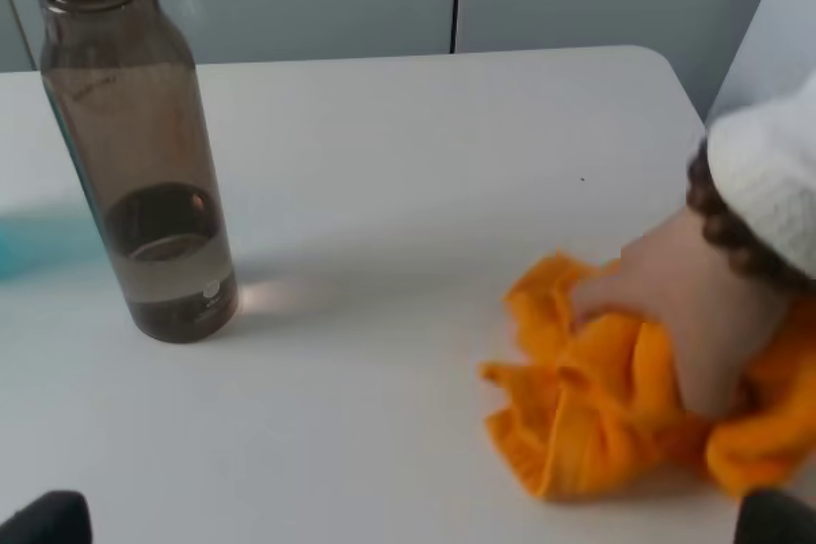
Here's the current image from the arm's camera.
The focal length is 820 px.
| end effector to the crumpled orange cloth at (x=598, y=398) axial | 23.2 cm |
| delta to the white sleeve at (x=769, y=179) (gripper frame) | right by 13.5 cm, up by 0.2 cm, forward by 17.7 cm |
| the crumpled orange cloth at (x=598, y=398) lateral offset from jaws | right by 10.3 cm |
